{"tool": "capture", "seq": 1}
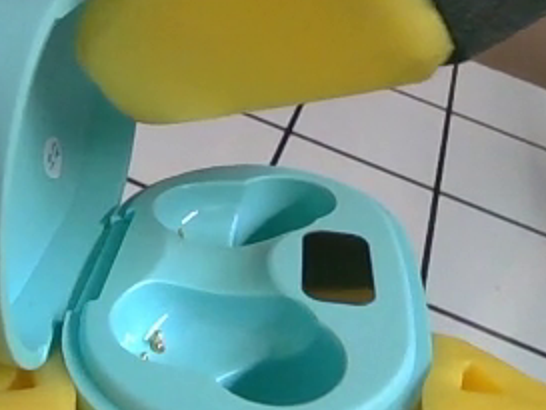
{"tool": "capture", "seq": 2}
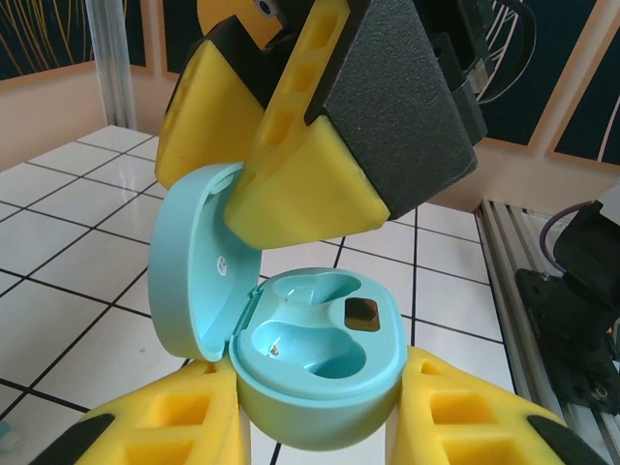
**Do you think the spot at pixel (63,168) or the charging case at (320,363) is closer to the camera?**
The charging case at (320,363)

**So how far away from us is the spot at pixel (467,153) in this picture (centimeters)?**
Approximately 10.4 centimeters

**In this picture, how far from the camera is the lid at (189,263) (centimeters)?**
Approximately 7.3 centimeters

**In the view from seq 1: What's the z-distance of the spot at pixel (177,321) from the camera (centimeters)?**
Approximately 8.8 centimeters

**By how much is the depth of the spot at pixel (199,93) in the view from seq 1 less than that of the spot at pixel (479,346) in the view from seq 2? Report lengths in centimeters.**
31.4 centimeters

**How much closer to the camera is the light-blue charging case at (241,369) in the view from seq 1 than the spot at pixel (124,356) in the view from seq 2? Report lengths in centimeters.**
24.9 centimeters

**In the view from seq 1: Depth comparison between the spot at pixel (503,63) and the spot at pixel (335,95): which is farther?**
The spot at pixel (503,63)

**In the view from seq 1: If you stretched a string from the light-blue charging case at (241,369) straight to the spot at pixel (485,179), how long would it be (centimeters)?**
Approximately 47.1 centimeters

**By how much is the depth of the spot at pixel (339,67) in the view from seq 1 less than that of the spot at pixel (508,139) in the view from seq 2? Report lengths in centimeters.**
55.4 centimeters

